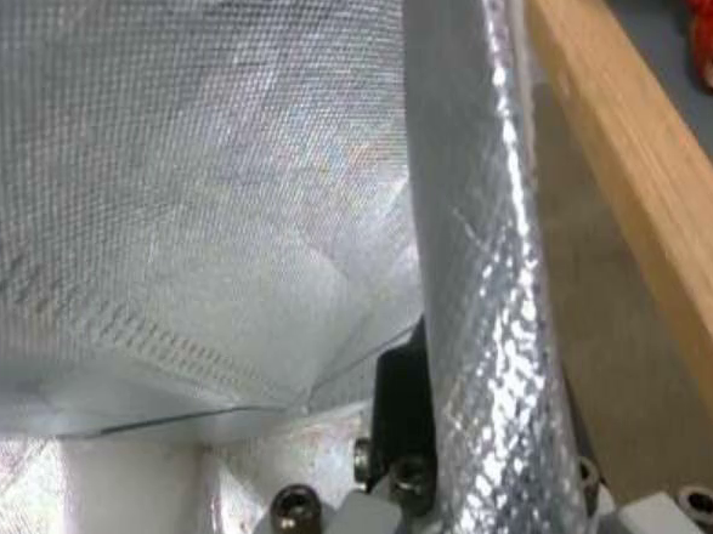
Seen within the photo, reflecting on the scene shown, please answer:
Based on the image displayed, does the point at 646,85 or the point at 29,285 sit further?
the point at 646,85

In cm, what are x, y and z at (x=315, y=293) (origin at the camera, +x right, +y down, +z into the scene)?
(-1.3, 0.7, 19.8)

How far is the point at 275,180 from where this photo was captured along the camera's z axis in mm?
169

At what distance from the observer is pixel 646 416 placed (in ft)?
3.139

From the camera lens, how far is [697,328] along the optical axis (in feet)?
0.604

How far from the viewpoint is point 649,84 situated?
10.23 inches

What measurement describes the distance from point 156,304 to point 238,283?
0.024 m

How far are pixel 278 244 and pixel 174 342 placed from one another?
40mm

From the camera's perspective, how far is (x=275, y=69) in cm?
14.9

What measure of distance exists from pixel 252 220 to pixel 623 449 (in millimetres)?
926

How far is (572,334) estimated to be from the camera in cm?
107.4

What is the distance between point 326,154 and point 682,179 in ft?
0.485

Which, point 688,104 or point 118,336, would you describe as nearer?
point 118,336

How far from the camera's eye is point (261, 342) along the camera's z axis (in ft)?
0.667

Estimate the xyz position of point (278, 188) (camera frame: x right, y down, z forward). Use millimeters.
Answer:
(-22, -16, 171)

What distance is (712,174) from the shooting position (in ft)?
0.722

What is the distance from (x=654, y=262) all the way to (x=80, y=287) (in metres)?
0.189

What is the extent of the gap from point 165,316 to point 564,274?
108.2cm

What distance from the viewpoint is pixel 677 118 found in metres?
0.243

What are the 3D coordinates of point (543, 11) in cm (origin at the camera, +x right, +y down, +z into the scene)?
(10.1, -10.3, 31.2)
